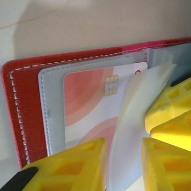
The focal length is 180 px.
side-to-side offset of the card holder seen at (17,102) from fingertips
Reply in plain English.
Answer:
The arm's lateral step to align the jaws with the card holder seen at (17,102) is 1.7 inches left.
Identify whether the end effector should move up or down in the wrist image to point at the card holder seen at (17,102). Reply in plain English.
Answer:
Per the wrist feed, pointing the jaws at the card holder seen at (17,102) needs a move up.
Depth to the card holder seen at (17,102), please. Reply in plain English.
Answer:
The camera depth at the card holder seen at (17,102) is 3.0 inches.
